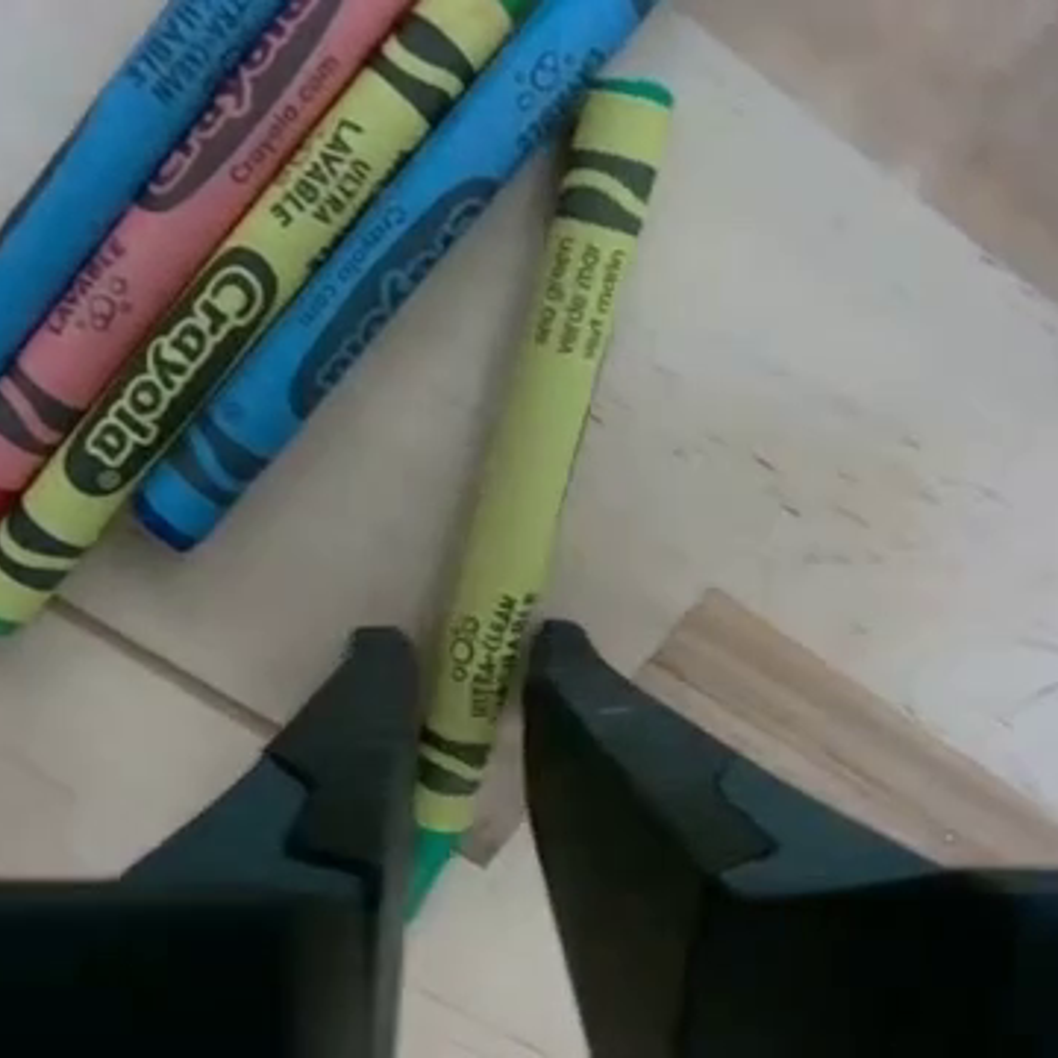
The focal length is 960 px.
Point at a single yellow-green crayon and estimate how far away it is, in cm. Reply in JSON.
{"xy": [536, 442], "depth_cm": 9.7}
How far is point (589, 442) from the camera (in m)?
0.103
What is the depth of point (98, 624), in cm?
10.6
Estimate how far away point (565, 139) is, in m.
0.094
